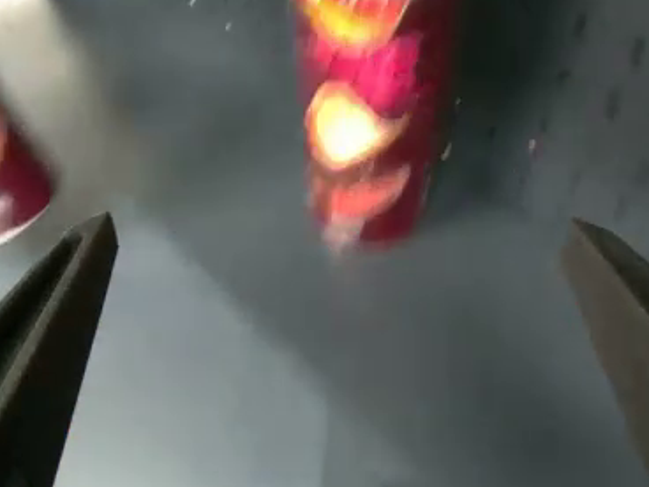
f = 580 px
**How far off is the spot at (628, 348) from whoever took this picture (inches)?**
3.9

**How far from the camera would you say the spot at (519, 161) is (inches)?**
12.8

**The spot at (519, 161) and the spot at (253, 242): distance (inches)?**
6.3

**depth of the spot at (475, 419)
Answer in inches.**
11.0

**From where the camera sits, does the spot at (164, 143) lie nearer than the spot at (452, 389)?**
No.

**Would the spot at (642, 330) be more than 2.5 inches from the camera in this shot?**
Yes.

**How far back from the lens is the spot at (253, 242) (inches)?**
13.7

